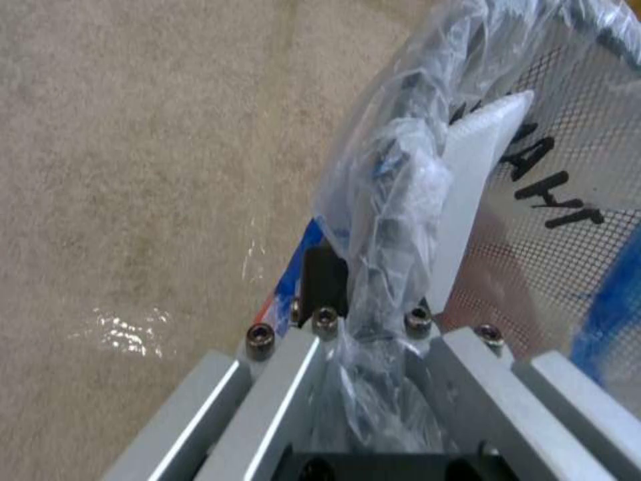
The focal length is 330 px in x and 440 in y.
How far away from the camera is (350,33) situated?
2.242ft

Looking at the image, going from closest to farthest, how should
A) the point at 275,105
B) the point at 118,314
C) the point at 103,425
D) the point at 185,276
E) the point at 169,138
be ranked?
the point at 103,425, the point at 118,314, the point at 185,276, the point at 169,138, the point at 275,105

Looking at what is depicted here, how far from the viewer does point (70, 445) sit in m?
0.318

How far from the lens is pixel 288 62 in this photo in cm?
59.5

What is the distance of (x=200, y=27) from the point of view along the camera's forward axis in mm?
560

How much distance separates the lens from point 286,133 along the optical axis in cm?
53.5

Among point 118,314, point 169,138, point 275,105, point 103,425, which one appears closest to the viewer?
point 103,425

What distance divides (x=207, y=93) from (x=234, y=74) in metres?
0.057

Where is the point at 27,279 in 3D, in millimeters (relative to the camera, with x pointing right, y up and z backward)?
(-318, -33, -354)

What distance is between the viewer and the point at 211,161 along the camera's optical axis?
474mm

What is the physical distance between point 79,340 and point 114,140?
20.3 centimetres

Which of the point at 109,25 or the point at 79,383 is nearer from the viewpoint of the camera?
the point at 79,383

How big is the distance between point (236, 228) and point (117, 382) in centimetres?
19.0

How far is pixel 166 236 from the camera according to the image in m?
0.416

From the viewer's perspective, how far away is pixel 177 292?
0.397 meters

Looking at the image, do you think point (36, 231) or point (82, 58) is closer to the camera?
point (36, 231)

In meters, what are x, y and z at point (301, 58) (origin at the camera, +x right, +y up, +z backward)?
(-0.035, 0.251, -0.610)

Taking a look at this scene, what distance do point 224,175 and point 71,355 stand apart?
0.241 metres

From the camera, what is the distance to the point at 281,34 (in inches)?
24.21

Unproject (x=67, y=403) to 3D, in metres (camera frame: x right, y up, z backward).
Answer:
(-0.255, -0.125, -0.328)

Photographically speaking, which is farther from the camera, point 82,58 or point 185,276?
point 82,58

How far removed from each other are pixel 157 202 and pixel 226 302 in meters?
0.136

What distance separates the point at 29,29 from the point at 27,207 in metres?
0.219
